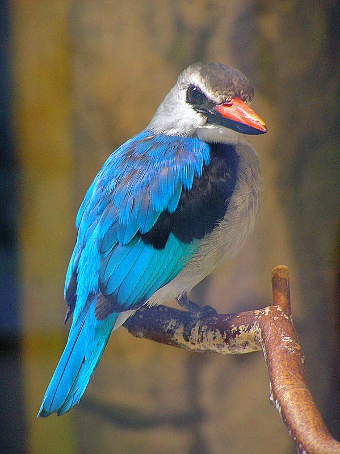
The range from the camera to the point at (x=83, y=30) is 17.7 inches.
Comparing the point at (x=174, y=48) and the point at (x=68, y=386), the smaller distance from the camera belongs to the point at (x=68, y=386).
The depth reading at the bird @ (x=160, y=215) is 15.2 inches.
